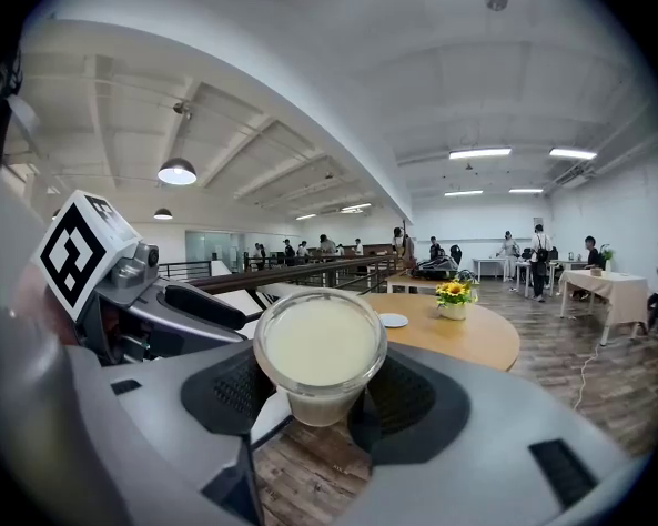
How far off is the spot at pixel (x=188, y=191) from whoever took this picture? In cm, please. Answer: 453.3 cm.
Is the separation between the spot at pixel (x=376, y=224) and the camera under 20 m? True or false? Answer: True.
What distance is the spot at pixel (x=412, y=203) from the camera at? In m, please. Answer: 6.337 m.
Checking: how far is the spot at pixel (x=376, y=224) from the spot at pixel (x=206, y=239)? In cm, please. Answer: 663.8 cm.
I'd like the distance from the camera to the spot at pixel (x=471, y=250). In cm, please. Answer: 498.1 cm.
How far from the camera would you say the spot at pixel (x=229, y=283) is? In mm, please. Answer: 683 mm.
